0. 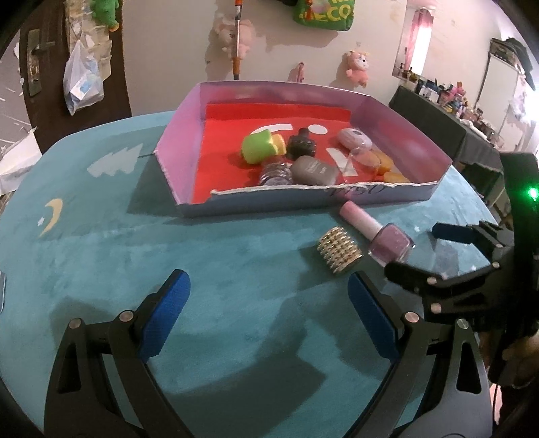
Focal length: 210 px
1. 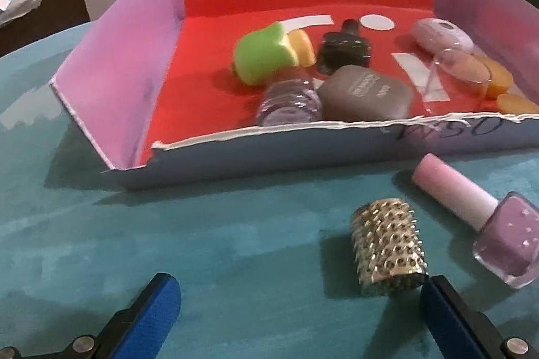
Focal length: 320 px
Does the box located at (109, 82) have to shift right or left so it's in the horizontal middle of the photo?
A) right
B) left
A)
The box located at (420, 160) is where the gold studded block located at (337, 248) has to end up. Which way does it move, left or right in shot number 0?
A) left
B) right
B)
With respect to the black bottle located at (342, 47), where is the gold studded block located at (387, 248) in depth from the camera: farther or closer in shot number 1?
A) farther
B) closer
B)
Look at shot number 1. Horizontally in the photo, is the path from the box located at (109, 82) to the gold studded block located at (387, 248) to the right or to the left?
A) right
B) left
A)
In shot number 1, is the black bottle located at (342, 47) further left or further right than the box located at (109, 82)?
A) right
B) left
A)
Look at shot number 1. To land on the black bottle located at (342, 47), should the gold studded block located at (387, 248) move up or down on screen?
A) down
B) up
B)
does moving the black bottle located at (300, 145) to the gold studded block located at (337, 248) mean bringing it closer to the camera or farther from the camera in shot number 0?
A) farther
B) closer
B)
